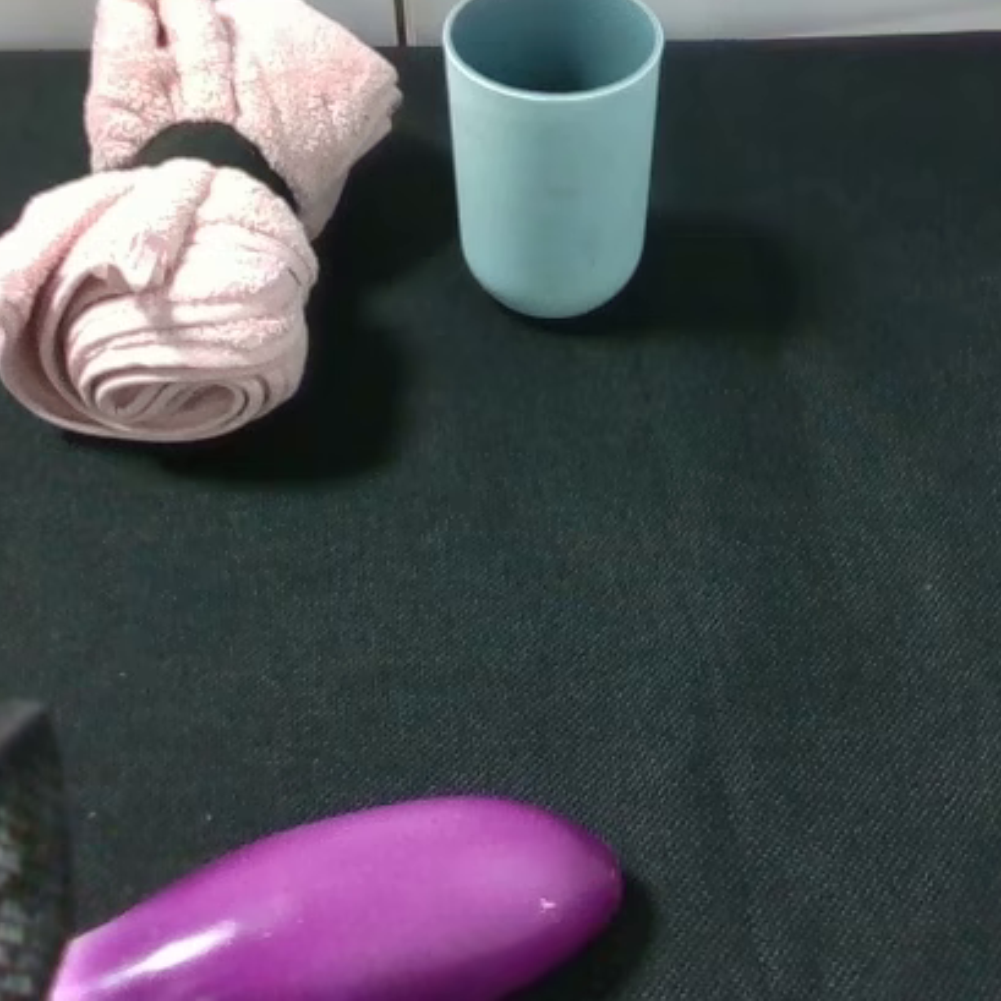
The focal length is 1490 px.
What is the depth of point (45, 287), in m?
0.454
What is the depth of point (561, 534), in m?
0.472
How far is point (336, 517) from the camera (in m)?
0.473
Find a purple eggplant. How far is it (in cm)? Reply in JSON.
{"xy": [356, 904], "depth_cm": 34.2}
